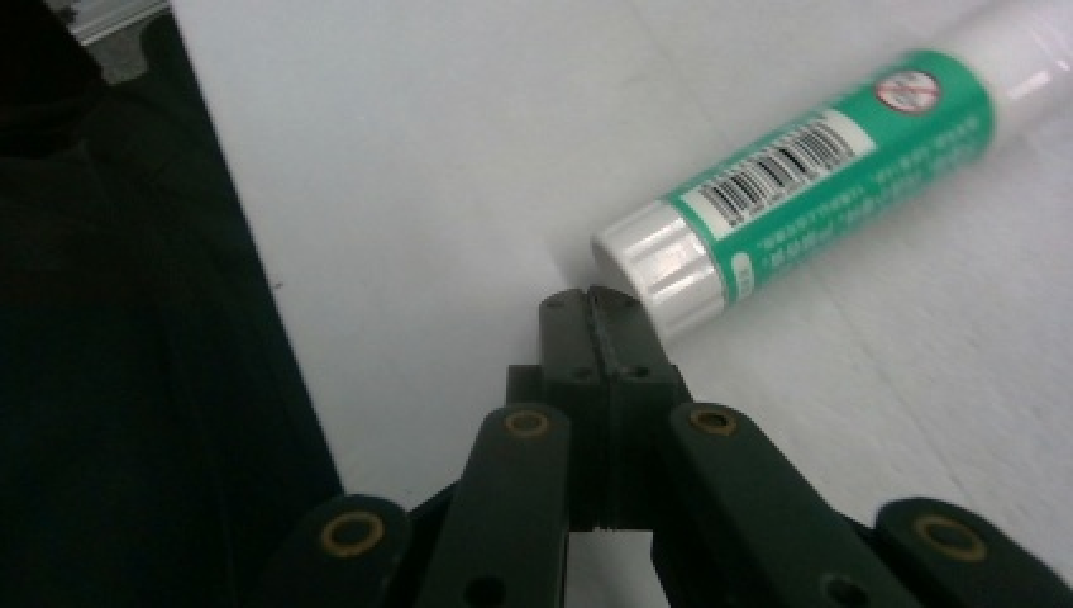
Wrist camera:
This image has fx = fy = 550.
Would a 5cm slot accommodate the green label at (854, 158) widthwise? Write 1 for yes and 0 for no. 1
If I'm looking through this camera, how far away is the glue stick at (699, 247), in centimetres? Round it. In this image, the depth of the glue stick at (699, 247) is roughly 9cm.
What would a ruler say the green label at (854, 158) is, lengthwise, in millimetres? The object referred to as the green label at (854, 158) is roughly 56mm long.
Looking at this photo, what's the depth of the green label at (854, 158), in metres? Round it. The depth of the green label at (854, 158) is 0.09m.
